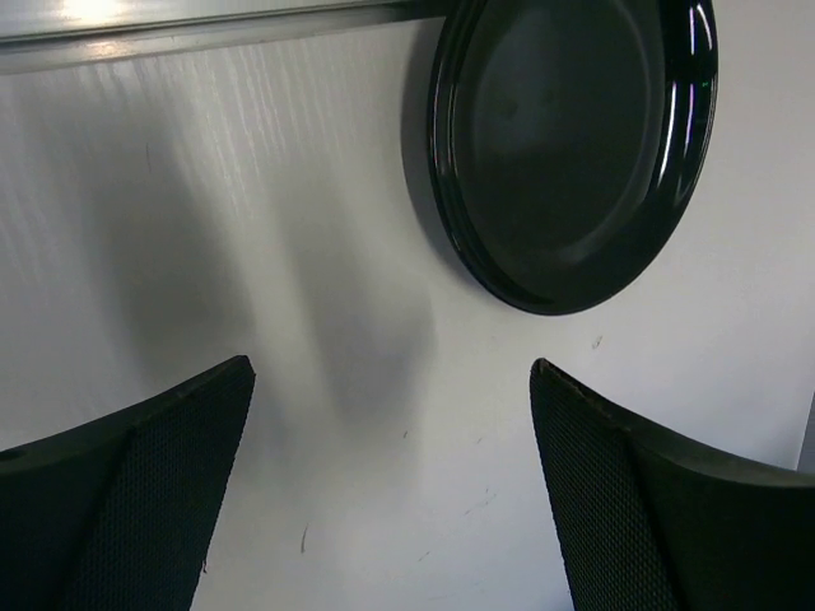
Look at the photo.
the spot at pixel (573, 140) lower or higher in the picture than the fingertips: higher
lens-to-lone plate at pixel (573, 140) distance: 0.199 m
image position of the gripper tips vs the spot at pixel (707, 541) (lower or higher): higher
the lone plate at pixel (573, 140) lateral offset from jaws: 0.072 m right
